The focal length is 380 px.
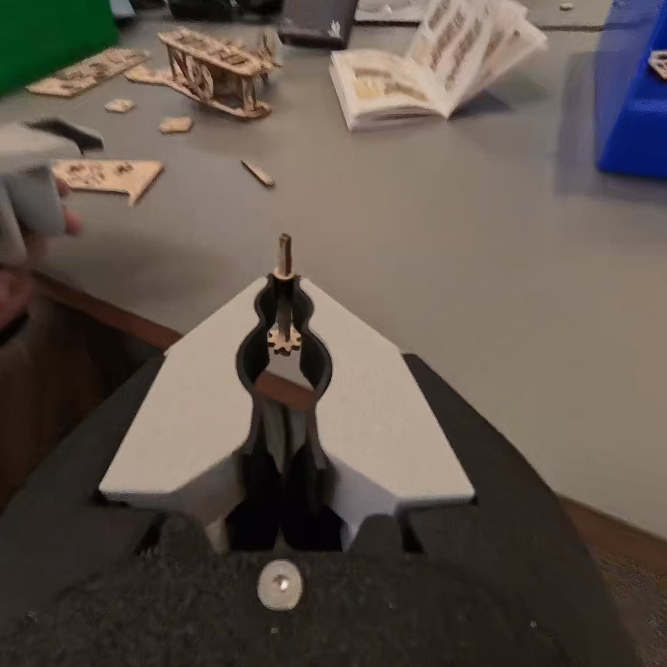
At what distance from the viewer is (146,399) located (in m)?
0.079

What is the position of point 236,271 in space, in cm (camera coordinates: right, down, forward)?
(-6.5, -4.2, 24.4)

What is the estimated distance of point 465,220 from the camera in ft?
0.897

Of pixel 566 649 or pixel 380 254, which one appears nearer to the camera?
pixel 566 649

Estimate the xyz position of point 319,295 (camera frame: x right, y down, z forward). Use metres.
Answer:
(-0.005, -0.013, 0.120)

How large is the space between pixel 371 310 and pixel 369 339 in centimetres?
12.2

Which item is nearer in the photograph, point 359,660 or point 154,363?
point 359,660

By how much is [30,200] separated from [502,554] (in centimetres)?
24.7

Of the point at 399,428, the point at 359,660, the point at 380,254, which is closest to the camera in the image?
the point at 359,660

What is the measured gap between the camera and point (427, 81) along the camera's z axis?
0.406 metres

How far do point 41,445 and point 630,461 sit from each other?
390 mm

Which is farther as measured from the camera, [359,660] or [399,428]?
[399,428]

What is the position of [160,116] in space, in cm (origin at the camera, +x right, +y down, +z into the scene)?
(-19.8, -24.8, 40.3)

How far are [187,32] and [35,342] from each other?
0.355m

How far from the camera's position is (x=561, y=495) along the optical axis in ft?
0.536

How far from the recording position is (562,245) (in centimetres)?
25.5

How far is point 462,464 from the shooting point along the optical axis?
0.241ft

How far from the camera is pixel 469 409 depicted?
0.278 feet

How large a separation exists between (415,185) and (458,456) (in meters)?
0.268

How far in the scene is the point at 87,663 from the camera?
1.62 inches

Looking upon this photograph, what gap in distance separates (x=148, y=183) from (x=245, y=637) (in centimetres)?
34.8

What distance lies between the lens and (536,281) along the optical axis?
0.773 ft

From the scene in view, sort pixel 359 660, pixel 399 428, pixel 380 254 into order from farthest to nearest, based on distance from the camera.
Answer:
pixel 380 254, pixel 399 428, pixel 359 660
